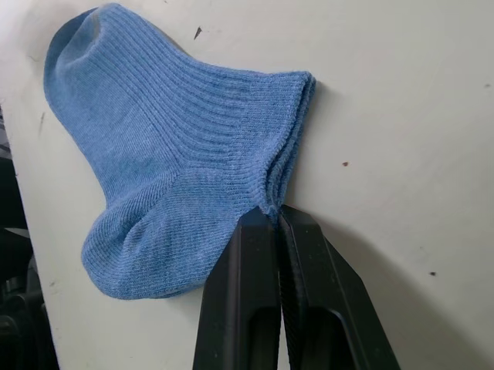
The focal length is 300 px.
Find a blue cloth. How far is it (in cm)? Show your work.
Location: (187, 142)
Endpoints: (105, 293), (190, 57)
Size in the image = √((190 - 105)² + (293 - 57)²) = 251 px
Real size ≈ 10.6 cm
Distance from the camera = focal length × real size / size in the image = 300 × 10.6 / 251 = 12.7 cm
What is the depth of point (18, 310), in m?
0.25
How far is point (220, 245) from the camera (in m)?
0.10
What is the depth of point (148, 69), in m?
0.15
